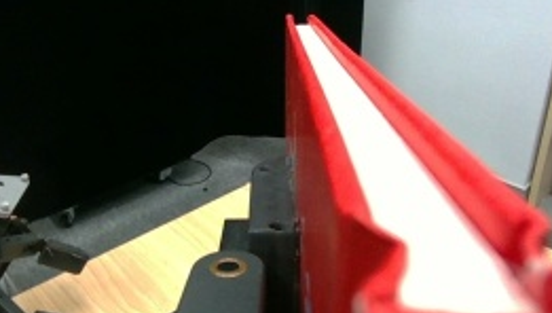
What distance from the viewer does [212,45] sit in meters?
1.63

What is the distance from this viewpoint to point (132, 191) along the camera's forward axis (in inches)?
70.71

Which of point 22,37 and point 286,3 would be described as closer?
point 22,37

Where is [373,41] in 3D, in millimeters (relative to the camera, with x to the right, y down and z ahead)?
(372, -439, 1759)

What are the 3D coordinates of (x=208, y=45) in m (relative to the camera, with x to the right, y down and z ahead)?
(-0.237, -0.390, 1.623)

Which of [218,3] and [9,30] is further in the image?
[218,3]

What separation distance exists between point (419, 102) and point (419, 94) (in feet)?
0.11

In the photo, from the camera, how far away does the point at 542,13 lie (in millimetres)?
1304

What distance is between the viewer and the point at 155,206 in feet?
5.57

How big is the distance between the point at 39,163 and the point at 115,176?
27.9cm

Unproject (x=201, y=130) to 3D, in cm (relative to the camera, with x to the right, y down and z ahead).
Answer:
(-28.5, -10.1, 177.8)

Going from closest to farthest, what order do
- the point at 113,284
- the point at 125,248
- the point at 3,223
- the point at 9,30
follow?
the point at 3,223 < the point at 113,284 < the point at 125,248 < the point at 9,30

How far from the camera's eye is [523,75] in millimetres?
1398

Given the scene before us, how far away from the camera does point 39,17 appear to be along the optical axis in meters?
1.20

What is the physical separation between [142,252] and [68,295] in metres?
0.08

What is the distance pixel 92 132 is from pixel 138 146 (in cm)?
19.1

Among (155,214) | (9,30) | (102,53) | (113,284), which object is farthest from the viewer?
(155,214)

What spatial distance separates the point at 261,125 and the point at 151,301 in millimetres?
1432

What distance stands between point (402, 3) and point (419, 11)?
73 mm

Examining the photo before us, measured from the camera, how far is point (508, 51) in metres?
1.41

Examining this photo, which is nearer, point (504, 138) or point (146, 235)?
point (146, 235)

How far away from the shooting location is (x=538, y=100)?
139.4 centimetres

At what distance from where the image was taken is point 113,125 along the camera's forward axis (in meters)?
1.49
